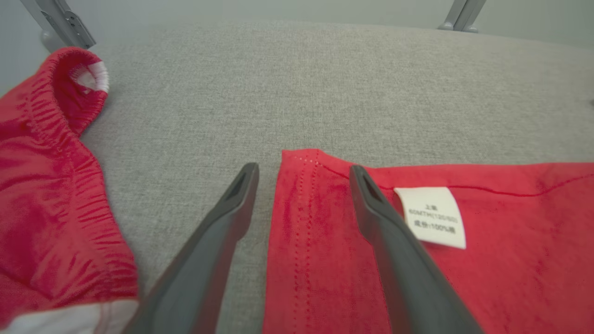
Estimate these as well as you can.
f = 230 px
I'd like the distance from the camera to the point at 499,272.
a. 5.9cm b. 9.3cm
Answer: b
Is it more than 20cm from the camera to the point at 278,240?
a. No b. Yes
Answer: a
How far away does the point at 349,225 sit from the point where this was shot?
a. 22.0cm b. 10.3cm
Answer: b
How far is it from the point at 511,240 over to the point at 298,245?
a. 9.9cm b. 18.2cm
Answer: a
